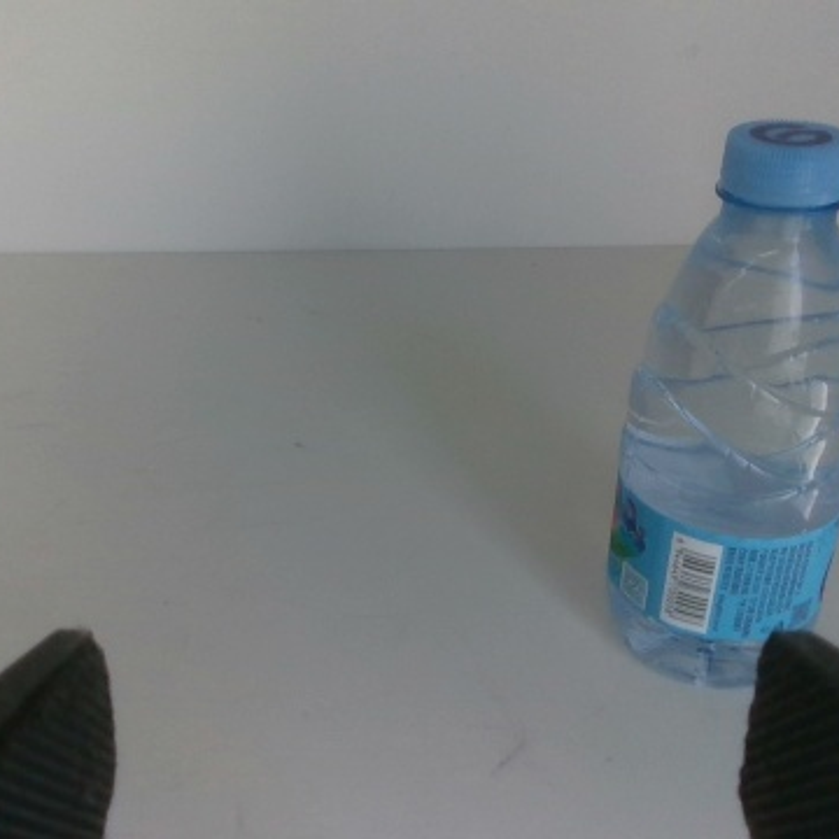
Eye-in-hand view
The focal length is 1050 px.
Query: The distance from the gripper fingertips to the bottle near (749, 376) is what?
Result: Around 18.2cm, I'd say.
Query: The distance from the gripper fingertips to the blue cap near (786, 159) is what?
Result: Around 18.3cm, I'd say.
